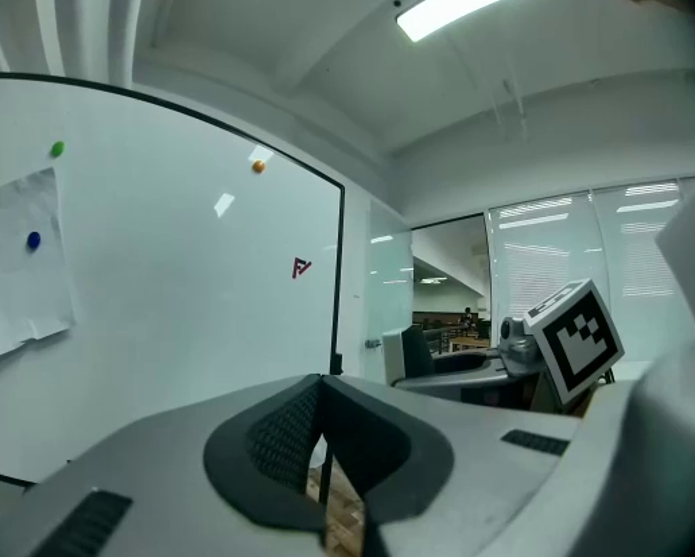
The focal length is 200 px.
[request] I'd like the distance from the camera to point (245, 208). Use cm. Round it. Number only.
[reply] 43
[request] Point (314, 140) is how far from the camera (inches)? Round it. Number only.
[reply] 71
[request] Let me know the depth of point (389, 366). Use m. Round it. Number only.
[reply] 0.19
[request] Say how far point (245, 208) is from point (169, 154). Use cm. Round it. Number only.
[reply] 21
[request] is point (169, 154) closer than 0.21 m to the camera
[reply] no
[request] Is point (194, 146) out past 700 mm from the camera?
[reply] no
